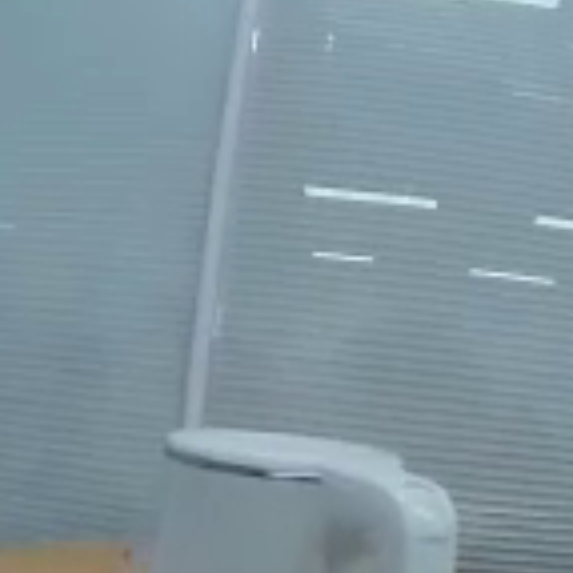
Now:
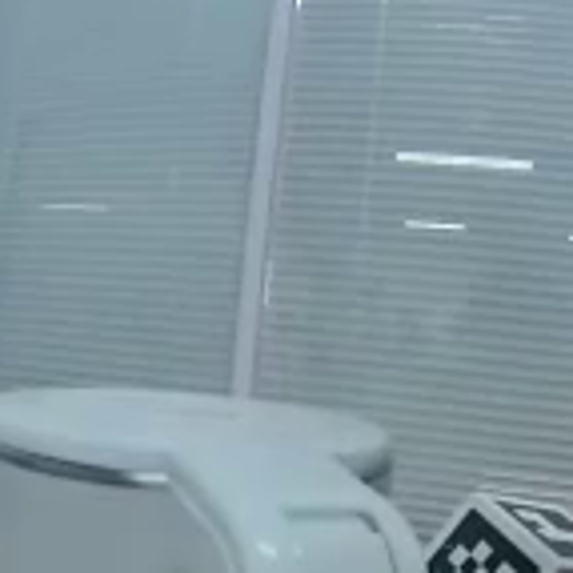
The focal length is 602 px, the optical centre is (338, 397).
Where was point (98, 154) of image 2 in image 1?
[55, 188]
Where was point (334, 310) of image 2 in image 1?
[275, 336]
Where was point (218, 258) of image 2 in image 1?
[170, 289]
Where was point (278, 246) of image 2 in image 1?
[224, 279]
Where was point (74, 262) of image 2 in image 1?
[32, 289]
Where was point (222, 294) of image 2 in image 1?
[173, 321]
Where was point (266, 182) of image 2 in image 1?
[214, 221]
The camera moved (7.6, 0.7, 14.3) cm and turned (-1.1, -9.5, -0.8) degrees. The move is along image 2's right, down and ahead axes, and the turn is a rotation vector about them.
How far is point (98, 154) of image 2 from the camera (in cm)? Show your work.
Match in image 1: (55, 188)
Lens distortion: too large to triangulate
Depth by eye ≈ 104.0 cm
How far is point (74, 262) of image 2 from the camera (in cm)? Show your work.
Match in image 1: (32, 289)
Lens distortion: too large to triangulate
Depth by eye ≈ 105.3 cm
